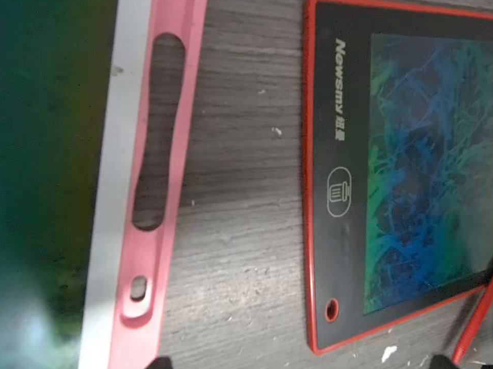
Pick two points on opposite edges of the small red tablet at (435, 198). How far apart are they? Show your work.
True span ≈ 14.3 cm
Endpoints: (421, 314), (460, 10)
Span in the image = √((460 − 421)² + (314 − 10)²) = 306 px
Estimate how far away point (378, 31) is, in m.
0.14
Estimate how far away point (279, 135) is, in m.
0.13
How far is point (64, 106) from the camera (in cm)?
9.6
